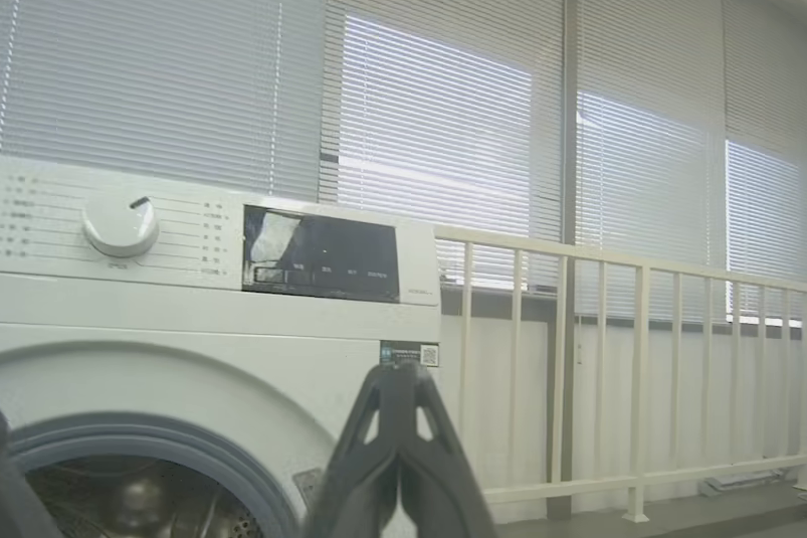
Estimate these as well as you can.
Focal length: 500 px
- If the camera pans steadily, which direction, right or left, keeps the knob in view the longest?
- left
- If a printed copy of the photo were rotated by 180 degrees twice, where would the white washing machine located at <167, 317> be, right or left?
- left
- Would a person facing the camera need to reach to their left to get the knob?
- no
